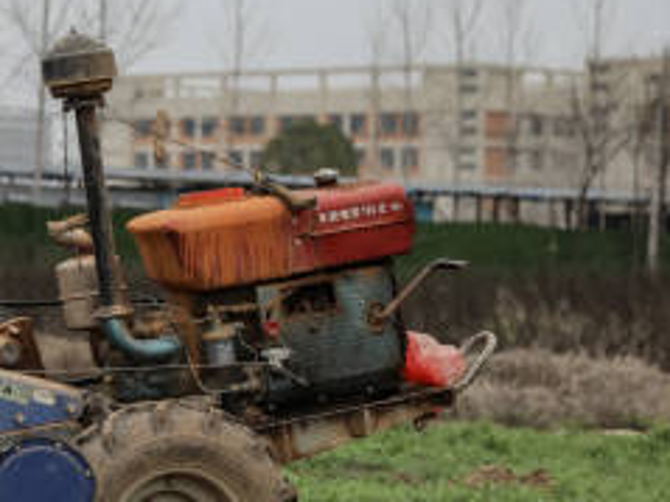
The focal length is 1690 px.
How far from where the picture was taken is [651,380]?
1550 cm

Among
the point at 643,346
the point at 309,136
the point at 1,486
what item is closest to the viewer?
the point at 1,486

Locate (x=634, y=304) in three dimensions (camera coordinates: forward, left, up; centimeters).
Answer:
(1901, -325, -58)

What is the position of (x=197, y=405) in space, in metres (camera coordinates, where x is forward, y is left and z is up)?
(5.32, 0.43, -0.49)

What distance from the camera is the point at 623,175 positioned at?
6348 cm

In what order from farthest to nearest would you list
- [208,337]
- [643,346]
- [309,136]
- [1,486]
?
[309,136]
[643,346]
[208,337]
[1,486]

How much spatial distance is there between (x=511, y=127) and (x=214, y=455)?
4445 centimetres

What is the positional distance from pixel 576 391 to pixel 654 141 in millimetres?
17095

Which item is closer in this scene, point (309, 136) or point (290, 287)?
point (290, 287)

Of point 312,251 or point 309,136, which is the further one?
point 309,136

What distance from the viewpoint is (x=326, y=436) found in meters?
5.73

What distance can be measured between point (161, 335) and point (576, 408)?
925 cm

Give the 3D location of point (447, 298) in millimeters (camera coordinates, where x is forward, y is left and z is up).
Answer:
(19239, -1241, -532)

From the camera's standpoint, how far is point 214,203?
570 centimetres

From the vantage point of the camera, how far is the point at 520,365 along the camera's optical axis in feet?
52.7

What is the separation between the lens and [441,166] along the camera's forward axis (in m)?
68.8

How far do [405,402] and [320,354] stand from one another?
358 mm

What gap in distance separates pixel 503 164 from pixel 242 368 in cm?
6009

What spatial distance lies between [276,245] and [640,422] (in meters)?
9.12

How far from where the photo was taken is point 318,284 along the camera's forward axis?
227 inches

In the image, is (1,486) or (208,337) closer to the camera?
(1,486)

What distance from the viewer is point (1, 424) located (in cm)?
498

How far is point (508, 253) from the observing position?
2504 cm
